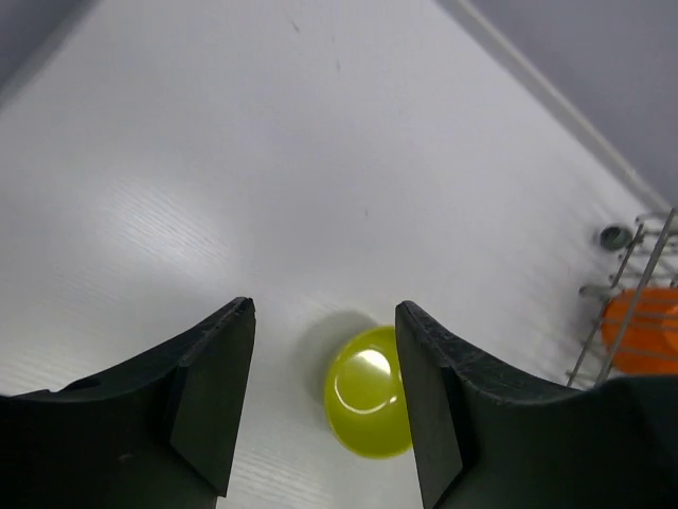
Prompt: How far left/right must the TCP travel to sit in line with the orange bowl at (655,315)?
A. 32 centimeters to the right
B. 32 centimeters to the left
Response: A

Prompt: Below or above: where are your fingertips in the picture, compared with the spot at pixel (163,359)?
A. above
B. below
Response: A

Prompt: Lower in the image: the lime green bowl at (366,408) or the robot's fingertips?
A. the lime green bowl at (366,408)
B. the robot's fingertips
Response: A

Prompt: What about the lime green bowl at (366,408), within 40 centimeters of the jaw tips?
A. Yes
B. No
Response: A

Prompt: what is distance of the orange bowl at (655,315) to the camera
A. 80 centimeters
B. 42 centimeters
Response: B

